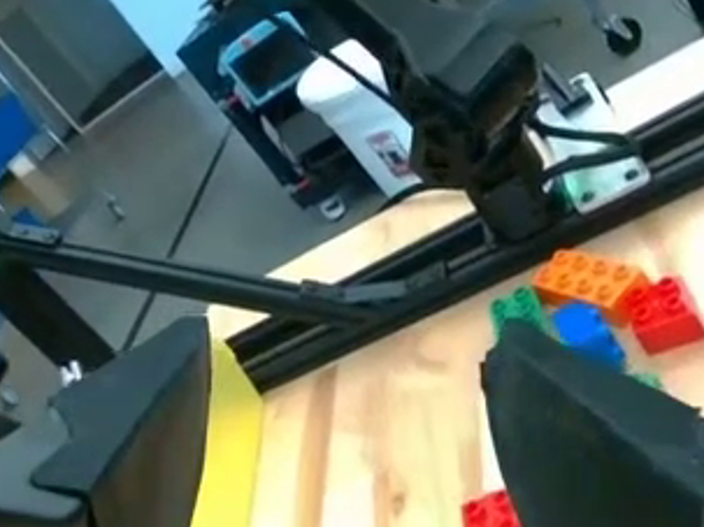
Seen from the camera, which is farther off, point <212, 61> or point <117, 184>? -> point <117, 184>
Kindly provide the distance between point <80, 493> and point <461, 451>. -> approx. 41 centimeters
What's the camera's distance to point <568, 270>? -> approx. 48 centimeters
the depth at point <105, 63>? -> approx. 485 centimeters
Checking: how far is point <89, 84> from my camera right now? -> approx. 481 centimeters
Would point <461, 451> be more than 30 centimeters from the camera in this shot? Write 1 for yes and 0 for no. -> 1
What's the camera's distance to point <80, 493>? -> approx. 6 centimeters
